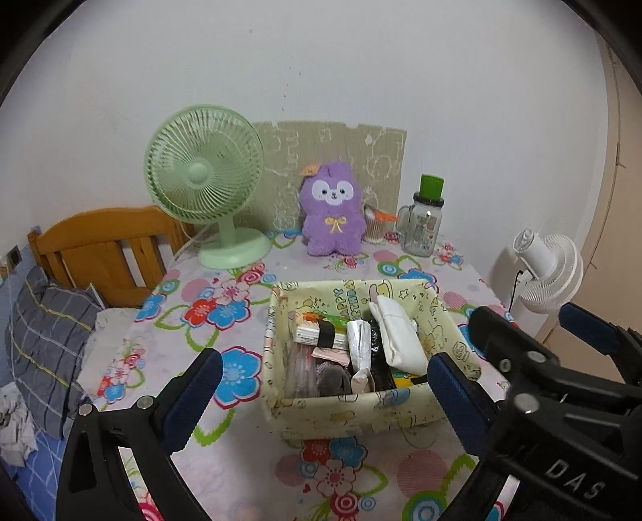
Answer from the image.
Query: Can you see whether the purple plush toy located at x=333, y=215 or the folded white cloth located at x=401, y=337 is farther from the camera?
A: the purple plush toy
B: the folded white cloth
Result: A
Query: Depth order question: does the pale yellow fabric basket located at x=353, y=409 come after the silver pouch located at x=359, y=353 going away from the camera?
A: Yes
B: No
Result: B
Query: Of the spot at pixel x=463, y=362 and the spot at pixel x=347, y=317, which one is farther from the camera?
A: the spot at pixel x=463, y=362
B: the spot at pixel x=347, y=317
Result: B
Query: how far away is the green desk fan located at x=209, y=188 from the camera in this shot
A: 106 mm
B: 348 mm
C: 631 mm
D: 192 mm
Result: B
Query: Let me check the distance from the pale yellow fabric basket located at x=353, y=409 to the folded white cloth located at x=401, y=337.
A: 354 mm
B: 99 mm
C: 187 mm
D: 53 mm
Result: B
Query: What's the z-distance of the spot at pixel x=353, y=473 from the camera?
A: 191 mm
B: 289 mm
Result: A
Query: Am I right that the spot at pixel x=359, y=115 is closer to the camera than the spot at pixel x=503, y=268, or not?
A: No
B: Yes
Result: B
